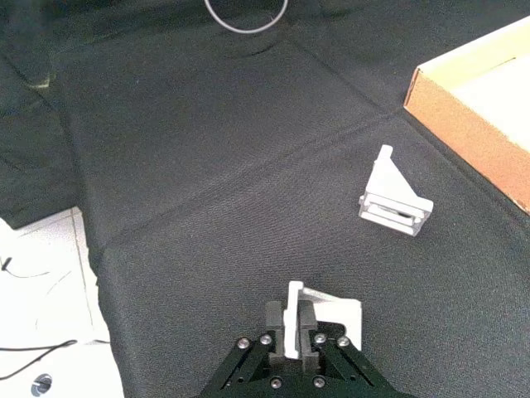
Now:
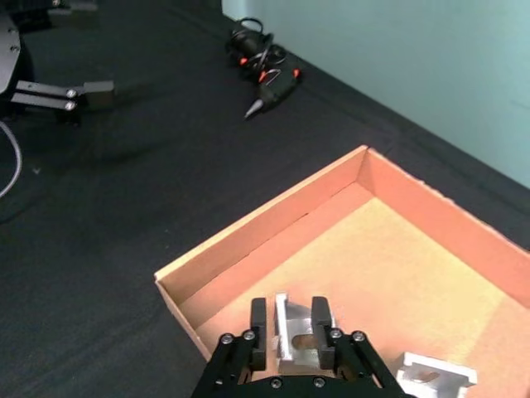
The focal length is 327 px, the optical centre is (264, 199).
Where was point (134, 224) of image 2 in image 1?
[363, 57]
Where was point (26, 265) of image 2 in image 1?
[290, 77]
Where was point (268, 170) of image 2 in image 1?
[473, 25]
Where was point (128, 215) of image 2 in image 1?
[357, 51]
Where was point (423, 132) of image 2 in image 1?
out of view
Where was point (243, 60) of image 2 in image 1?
out of view
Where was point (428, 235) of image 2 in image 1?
out of view
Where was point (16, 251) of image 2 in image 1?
[279, 69]
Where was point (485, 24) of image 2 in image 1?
out of view
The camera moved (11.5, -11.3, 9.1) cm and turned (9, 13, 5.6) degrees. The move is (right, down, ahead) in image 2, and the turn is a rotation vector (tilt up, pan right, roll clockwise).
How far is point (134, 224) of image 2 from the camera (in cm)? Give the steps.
Match in image 1: (363, 57)
Lens distortion: small
Without the rotation = (363, 57) rotated by (-9, -13, -5.6) degrees = (272, 114)
Disparity in x = 272 - 134 = 138 px
Pixels from centre = 272 - 264 = 8 px
Depth = (focal length * move right - pixels from centre * move ahead) / disparity = (327 * 11.5 - 8 * 9.1) / 138 = (3760.5 - 72.8) / 138 = 3687.7 / 138 = 26.7 cm
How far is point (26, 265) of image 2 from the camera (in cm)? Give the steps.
Match in image 1: (290, 77)
Lens distortion: small
Without the rotation = (290, 77) rotated by (-9, -13, -5.6) degrees = (207, 134)
Disparity in x = 207 - 26 = 181 px
Pixels from centre = 207 - 264 = -57 px
Depth = (focal length * move right - pixels from centre * move ahead) / disparity = (327 * 11.5 - (-57) * 9.1) / 181 = (3760.5 - (-518.7)) / 181 = 4279.2 / 181 = 23.6 cm
